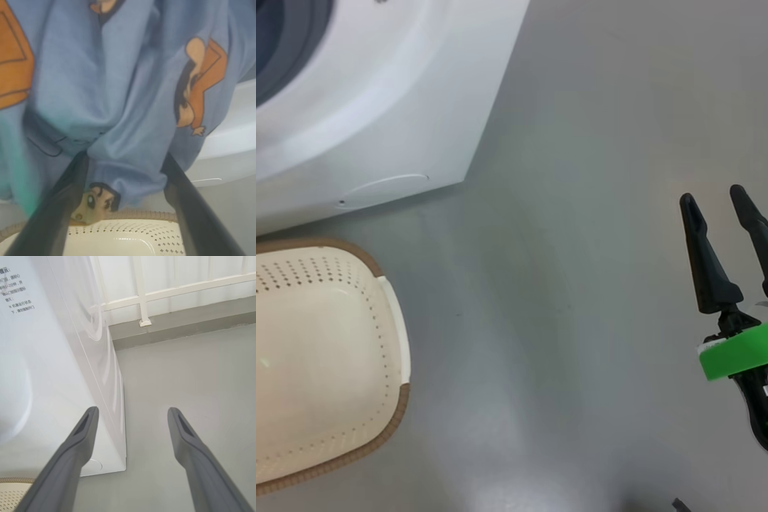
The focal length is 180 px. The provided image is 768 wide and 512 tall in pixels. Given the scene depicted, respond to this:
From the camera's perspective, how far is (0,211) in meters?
0.30

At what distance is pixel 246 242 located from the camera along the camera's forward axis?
0.35 metres

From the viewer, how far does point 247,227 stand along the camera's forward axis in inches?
14.44

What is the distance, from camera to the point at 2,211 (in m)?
0.30
